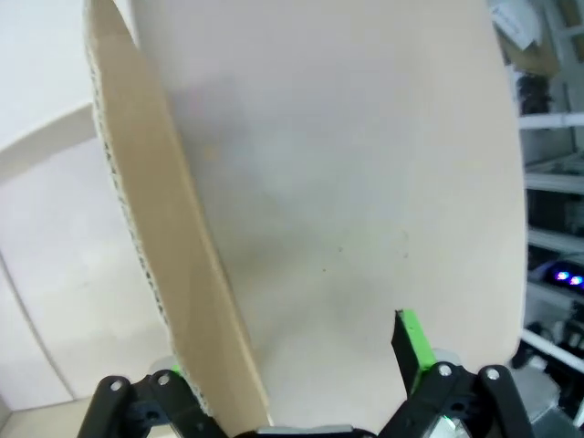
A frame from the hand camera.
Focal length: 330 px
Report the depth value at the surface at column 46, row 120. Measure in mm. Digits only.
239
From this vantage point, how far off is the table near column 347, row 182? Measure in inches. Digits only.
12.7
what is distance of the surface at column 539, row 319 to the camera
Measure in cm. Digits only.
165.3
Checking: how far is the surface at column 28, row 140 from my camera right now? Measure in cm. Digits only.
23.7
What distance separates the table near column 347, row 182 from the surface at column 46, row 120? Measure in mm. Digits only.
303
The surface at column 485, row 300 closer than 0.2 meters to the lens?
no
